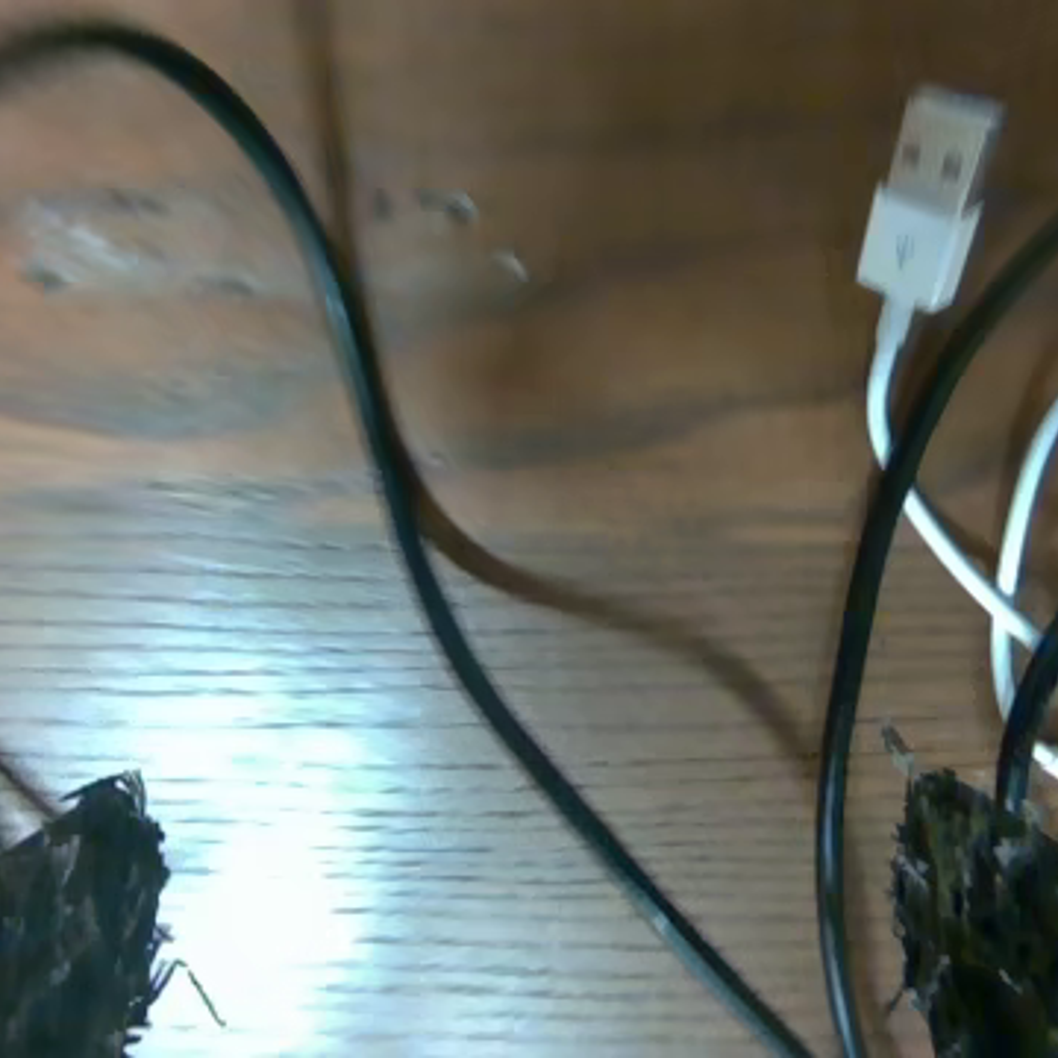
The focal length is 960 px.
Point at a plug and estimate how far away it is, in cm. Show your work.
Pixel: (921, 221)
Edge pixels: (880, 187), (977, 210)
Size in the image = sqrt((977 - 880)**2 + (210 - 187)**2) = 100 px
Real size ~ 1.3 cm
Distance = focal length * real size / size in the image = 960 * 1.3 / 100 = 12.5 cm
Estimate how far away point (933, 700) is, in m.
0.165
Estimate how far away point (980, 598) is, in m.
0.155
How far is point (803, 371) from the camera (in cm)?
15.5
